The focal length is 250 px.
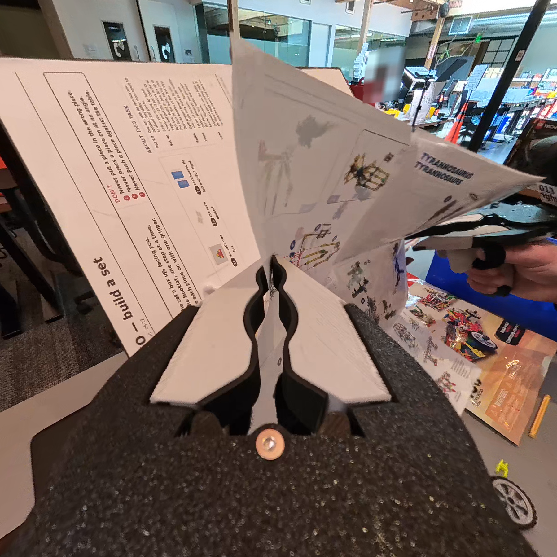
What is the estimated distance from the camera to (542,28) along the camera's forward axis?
15.751 feet

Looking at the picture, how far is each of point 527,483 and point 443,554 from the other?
0.41m

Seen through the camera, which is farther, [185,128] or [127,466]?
[185,128]

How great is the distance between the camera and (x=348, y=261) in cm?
23.2

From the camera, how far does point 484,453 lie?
313 mm

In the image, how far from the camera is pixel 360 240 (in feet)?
0.74

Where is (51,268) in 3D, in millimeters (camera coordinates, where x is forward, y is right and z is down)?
(1790, -1644, -78)

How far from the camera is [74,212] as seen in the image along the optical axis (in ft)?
0.64

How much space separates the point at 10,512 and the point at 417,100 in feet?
11.63

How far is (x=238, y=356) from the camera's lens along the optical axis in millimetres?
74

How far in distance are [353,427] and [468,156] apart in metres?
0.23

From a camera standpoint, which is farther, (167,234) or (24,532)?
(167,234)

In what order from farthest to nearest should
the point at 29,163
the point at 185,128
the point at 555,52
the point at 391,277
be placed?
the point at 555,52 → the point at 391,277 → the point at 185,128 → the point at 29,163

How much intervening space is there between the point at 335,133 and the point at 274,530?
15.0cm

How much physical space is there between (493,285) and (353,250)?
260mm

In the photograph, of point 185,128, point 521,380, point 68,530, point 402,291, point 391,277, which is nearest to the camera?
point 68,530

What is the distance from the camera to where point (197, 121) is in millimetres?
266

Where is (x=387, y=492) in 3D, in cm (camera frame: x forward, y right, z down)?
(4.4, 2.0, 3.8)

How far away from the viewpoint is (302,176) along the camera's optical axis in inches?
5.13

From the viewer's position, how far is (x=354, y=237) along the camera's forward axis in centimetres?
21.4

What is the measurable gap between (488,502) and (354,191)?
164mm

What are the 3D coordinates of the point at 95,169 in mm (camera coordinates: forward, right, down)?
(210, -154, -92)

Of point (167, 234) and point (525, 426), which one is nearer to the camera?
point (167, 234)
